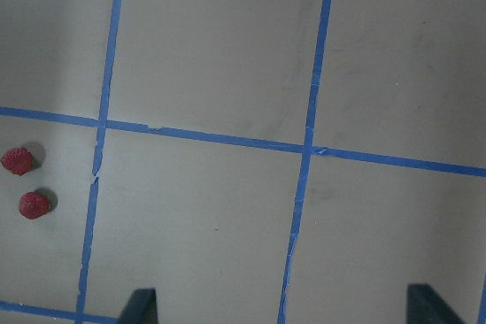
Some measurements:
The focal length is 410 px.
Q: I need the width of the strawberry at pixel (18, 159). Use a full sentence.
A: The span of the strawberry at pixel (18, 159) from edge to edge is 32 mm.
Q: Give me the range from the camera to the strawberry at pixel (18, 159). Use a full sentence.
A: The strawberry at pixel (18, 159) sits 461 mm from the camera.
